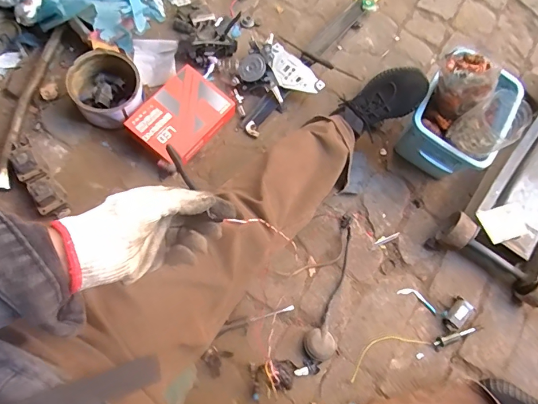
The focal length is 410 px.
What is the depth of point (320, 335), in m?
0.881
